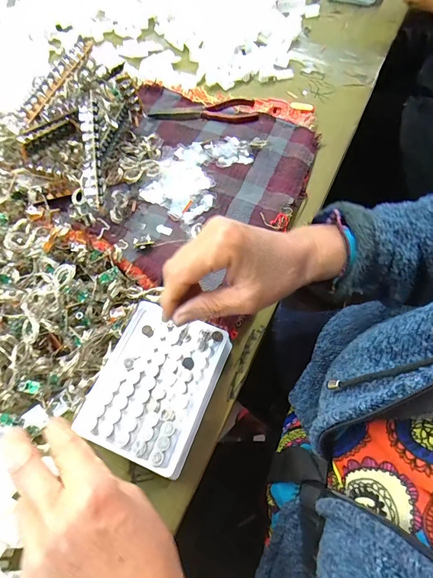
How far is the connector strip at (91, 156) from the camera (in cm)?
35.8
